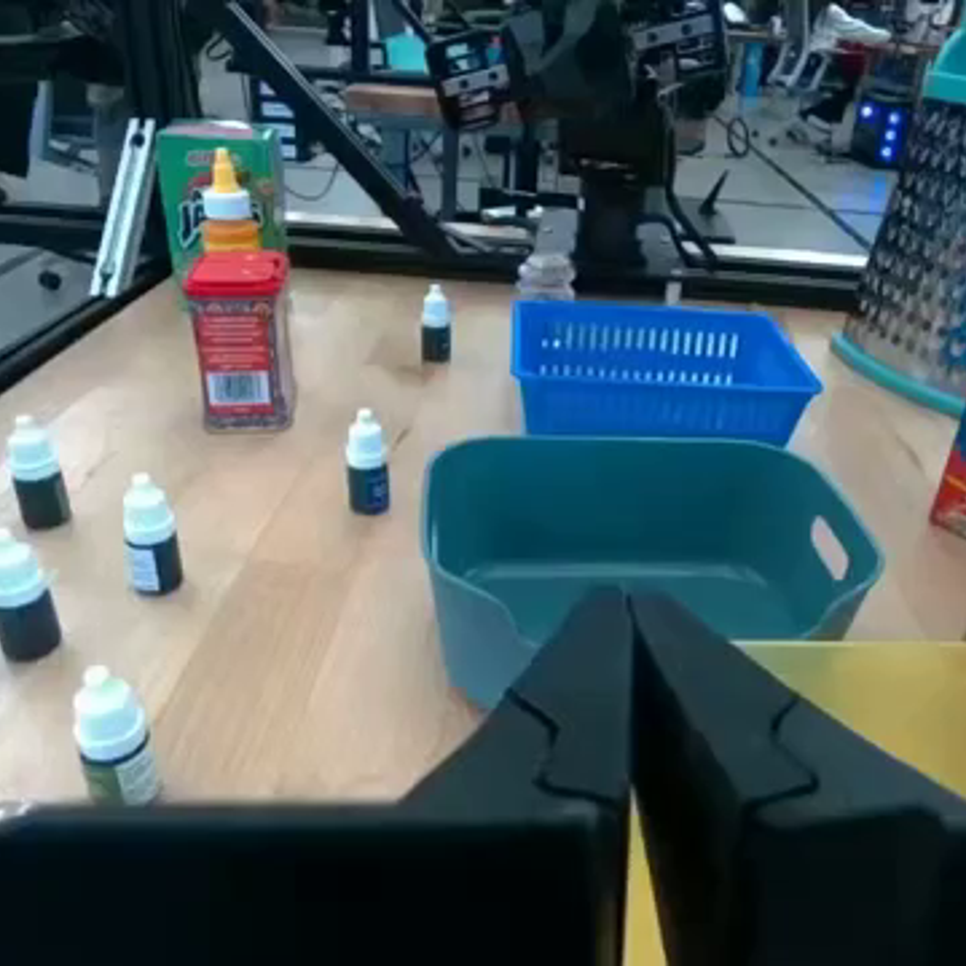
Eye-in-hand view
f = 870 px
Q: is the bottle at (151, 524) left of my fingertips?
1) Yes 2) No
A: 1
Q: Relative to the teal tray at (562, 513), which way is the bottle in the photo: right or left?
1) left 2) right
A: 1
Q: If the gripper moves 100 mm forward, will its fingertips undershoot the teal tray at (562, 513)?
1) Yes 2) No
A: 1
